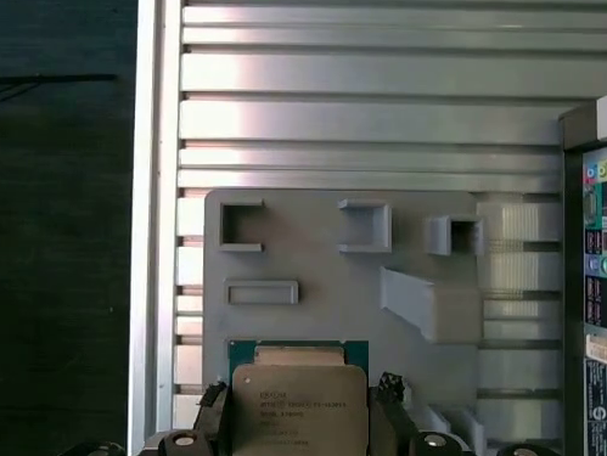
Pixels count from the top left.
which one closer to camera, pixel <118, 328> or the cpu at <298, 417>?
cpu at <298, 417>
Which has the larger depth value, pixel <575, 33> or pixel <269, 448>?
pixel <575, 33>
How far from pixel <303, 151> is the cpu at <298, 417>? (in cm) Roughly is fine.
27
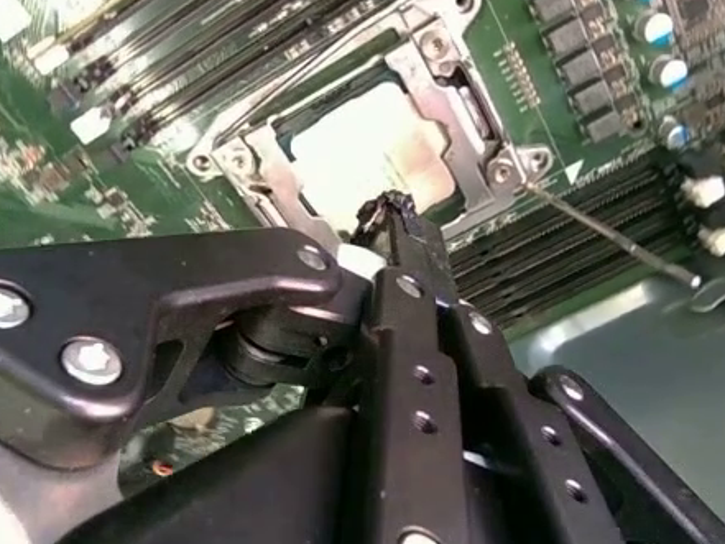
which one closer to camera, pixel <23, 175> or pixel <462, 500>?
pixel <462, 500>
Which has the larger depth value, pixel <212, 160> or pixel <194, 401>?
pixel <212, 160>
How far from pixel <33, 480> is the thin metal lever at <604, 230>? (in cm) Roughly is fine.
20
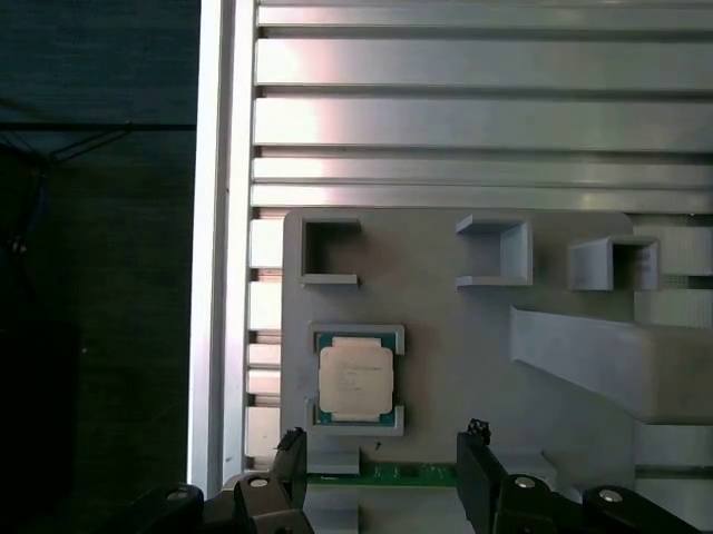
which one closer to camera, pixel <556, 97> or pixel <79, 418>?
pixel <556, 97>
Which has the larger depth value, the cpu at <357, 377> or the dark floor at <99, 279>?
dark floor
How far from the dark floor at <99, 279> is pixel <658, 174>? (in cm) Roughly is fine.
121
